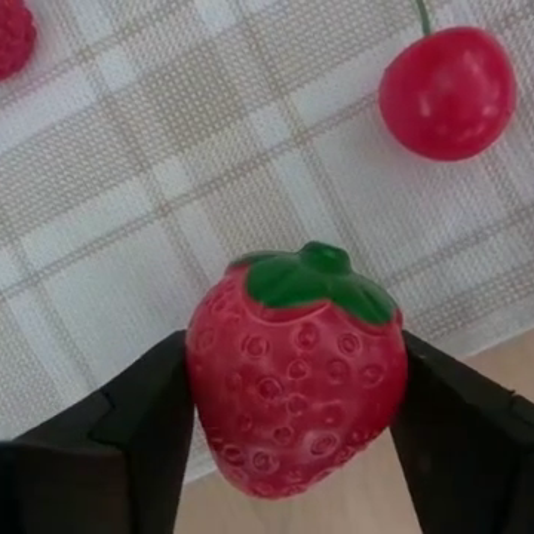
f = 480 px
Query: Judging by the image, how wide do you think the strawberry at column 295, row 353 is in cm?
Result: around 3.8 centimeters
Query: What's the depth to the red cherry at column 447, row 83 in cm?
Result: around 9.0 centimeters
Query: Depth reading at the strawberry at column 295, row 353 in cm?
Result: around 7.7 centimeters
